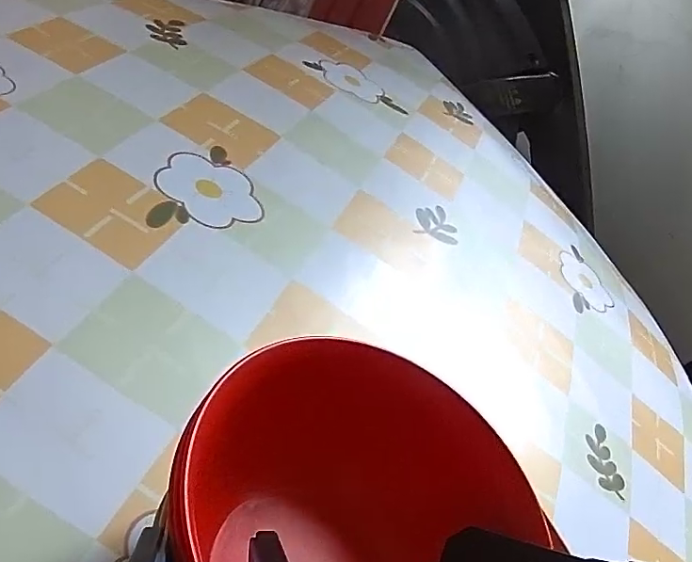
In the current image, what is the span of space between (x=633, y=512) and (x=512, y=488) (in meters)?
0.25

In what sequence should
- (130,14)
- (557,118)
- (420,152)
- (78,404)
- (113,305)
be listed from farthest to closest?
1. (557,118)
2. (420,152)
3. (130,14)
4. (113,305)
5. (78,404)

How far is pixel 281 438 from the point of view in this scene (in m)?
0.20

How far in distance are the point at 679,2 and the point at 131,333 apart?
1.03 m

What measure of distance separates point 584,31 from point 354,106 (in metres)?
0.72

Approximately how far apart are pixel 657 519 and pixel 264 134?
35.5 cm

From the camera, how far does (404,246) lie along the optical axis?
0.44 m

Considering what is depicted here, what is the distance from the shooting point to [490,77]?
2.860 feet

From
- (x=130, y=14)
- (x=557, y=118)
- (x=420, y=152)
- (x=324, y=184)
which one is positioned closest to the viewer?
(x=324, y=184)

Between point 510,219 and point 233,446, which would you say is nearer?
point 233,446

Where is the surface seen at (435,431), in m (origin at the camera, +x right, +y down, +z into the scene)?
(0.028, 0.046, 0.213)

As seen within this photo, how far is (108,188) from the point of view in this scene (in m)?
0.33

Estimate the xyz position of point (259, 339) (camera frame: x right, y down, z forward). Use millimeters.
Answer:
(-39, 27, 319)

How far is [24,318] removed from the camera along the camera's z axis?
0.26m

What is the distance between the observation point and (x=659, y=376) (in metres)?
0.54

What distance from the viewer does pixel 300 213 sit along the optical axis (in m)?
0.40

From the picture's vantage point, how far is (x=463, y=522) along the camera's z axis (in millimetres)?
208

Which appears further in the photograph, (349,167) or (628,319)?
(628,319)

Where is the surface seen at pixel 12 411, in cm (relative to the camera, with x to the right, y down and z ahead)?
(-11.9, 4.6, 22.9)

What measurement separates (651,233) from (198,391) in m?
0.96

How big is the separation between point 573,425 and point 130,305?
27.8 cm

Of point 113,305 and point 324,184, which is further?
point 324,184

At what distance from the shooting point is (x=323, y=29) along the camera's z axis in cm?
62.5
